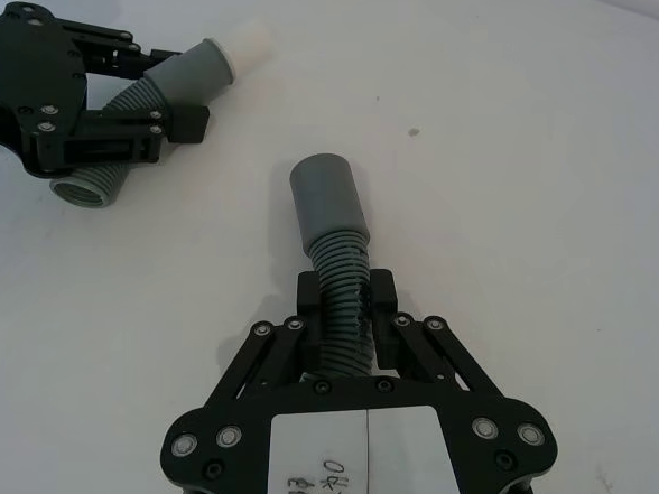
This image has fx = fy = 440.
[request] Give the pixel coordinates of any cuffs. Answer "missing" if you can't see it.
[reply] (x=322, y=194)
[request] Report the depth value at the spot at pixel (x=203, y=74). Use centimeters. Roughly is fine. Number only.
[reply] 18
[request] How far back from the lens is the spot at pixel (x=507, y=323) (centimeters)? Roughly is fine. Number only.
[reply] 16
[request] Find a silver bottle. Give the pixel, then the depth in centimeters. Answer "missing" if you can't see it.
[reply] missing
